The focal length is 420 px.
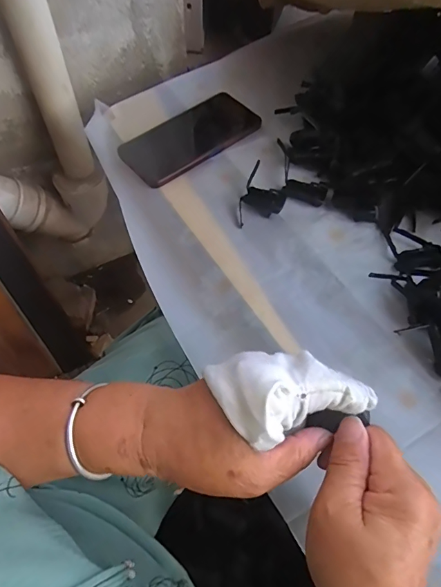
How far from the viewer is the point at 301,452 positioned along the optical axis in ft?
0.793

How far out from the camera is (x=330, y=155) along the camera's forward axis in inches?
18.13

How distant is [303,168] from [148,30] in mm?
315

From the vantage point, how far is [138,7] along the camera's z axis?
21.77 inches

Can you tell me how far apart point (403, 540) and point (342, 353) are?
174mm

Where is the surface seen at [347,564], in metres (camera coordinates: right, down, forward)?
(0.062, 0.133, 0.208)

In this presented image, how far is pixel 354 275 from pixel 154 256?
0.197 m

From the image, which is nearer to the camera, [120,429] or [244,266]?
[120,429]

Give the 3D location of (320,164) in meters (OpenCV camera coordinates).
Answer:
(0.111, -0.144, 0.470)

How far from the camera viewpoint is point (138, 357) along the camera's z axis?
408 millimetres

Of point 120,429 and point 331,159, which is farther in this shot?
point 331,159

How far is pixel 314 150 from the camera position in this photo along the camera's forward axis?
0.478 meters

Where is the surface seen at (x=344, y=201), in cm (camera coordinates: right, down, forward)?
(13.2, -9.8, 44.8)

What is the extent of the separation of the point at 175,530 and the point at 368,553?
297mm

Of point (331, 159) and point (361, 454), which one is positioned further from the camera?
point (331, 159)

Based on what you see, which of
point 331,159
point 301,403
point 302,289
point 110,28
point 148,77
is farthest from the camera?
point 148,77

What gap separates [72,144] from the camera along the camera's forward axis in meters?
0.612

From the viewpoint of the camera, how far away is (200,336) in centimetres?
40.3

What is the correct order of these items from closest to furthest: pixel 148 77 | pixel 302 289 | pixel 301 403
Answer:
1. pixel 301 403
2. pixel 302 289
3. pixel 148 77

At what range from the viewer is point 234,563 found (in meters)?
0.463

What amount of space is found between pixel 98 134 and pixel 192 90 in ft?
0.441

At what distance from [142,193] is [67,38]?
254 mm

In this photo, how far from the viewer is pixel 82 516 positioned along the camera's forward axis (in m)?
0.351
